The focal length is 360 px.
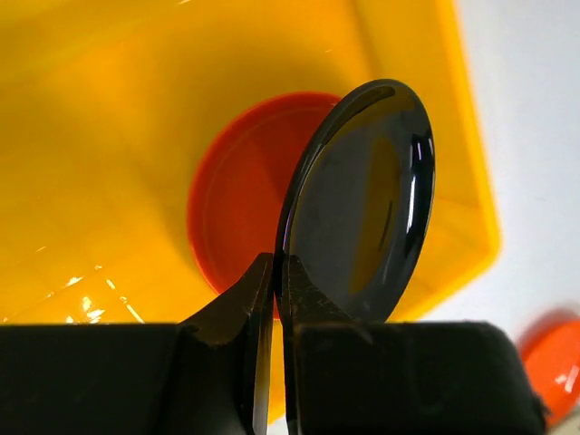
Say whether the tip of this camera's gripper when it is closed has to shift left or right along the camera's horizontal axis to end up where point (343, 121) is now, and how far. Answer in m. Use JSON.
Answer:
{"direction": "right", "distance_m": 0.027}

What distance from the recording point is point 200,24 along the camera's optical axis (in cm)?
19.6

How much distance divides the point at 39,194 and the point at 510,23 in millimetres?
348

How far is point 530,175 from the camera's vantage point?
1.076 feet

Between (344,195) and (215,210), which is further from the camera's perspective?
(215,210)

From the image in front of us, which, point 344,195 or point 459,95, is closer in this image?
point 344,195

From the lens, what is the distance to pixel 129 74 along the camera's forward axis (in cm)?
19.0

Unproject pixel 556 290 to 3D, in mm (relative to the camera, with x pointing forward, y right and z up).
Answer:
(392, 296, -76)

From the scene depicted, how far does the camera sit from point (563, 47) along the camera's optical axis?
0.984 ft

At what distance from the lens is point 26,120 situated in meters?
0.18

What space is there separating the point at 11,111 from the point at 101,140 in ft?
0.13

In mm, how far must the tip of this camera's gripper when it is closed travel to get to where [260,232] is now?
81

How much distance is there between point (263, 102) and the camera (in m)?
0.20

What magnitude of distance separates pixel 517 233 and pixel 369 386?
0.38 metres

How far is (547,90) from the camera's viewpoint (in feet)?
1.01

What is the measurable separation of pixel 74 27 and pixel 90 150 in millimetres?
61

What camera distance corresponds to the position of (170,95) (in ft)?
0.66

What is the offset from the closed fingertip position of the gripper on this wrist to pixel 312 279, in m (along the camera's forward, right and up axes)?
(0.015, 0.015, -0.010)

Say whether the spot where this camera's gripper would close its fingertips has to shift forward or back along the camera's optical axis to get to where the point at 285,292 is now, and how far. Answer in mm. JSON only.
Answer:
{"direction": "back", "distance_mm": 48}

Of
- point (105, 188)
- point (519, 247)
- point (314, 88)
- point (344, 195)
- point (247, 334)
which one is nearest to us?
point (247, 334)

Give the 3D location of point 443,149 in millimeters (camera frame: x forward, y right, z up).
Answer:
(229, 98, 47)

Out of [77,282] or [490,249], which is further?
[490,249]

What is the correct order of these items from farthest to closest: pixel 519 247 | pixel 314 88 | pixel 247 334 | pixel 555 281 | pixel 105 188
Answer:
1. pixel 555 281
2. pixel 519 247
3. pixel 314 88
4. pixel 105 188
5. pixel 247 334

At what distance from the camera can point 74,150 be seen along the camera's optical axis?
191 millimetres

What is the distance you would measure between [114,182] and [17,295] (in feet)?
0.28

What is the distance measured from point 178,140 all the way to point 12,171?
0.283 ft

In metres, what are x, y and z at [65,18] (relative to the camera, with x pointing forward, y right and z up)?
(0.173, -0.112, 0.101)
